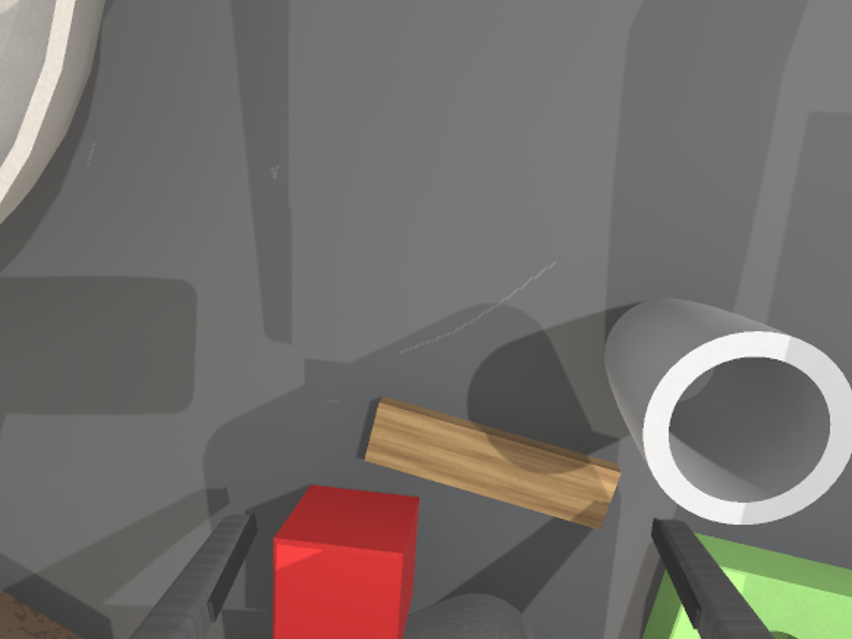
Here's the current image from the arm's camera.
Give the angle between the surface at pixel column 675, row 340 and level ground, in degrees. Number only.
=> 90
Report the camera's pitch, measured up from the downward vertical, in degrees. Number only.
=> 12
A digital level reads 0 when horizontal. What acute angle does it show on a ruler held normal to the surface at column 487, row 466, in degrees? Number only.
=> 90
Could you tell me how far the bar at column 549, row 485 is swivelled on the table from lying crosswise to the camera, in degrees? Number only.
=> 15
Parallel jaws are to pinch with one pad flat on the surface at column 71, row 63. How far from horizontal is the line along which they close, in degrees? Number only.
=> 21
